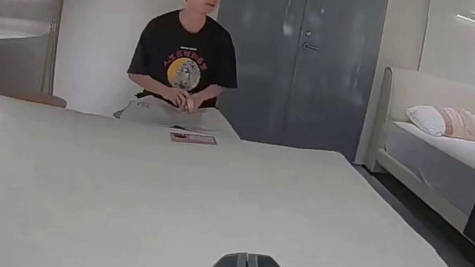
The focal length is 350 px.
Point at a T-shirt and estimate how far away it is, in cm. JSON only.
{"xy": [186, 61], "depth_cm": 161.4}
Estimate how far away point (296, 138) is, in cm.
304.5
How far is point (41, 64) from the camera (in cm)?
244.4
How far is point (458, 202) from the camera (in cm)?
170.8
